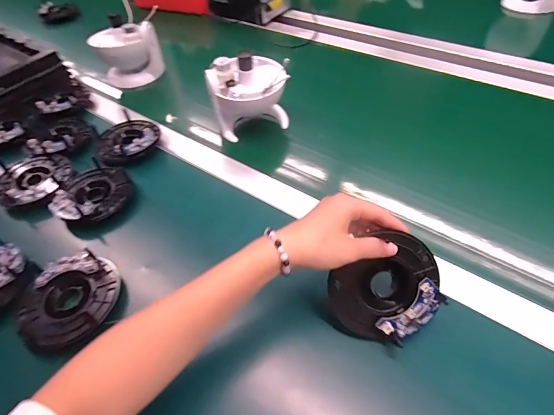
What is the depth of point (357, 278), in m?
0.314
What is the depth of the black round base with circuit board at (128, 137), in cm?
53.9
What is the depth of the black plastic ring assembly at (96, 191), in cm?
46.8
